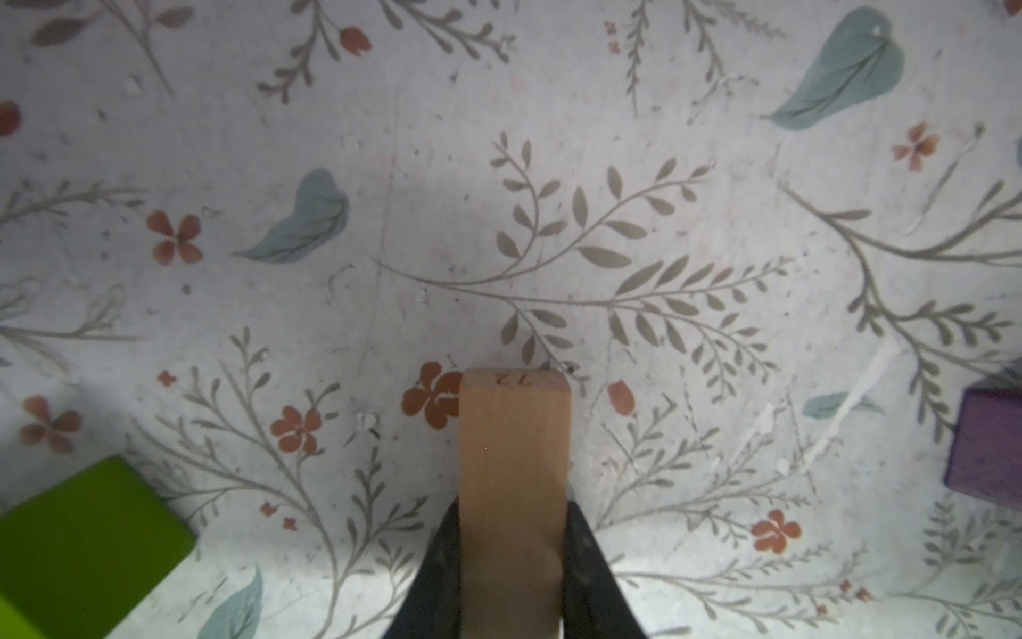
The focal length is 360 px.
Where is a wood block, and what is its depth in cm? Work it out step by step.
Pixel: (516, 404)
Opposite edges: (459, 503), (566, 504)
Apparent size = sqrt((566 - 459)**2 + (504 - 503)**2) = 107 px
True size ~ 2.4 cm
Distance = focal length * true size / apparent size = 360 * 2.4 / 107 = 8.1 cm
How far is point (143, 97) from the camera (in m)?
0.077
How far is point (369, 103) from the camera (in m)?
0.080
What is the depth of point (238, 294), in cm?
8.5
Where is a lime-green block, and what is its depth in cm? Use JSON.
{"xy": [93, 540], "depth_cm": 7.8}
